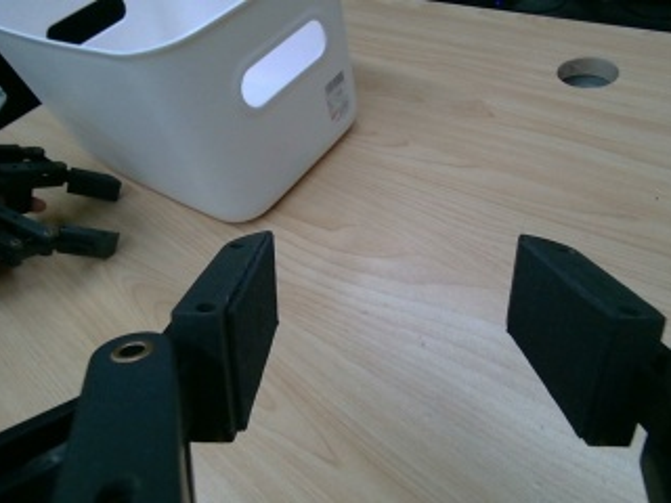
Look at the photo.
Query: Distance of the bin at (196, 95) relative to the spot at (344, 283) (centimetres)? Just the number.
Result: 14.6
Query: So how far away from us is the bin at (196, 95) in this picture (centimetres)? Just the number.
Result: 26.3
Query: In this picture, how far from the camera is the spot at (126, 93) (centimetres)? Just the number.
Result: 27.5
Query: farther from camera: the spot at (175, 256) or the spot at (563, 273)?
Result: spot at (175, 256)
Query: What depth does the camera see the spot at (458, 290) at (centimetres)? Just the number.
Result: 28.1
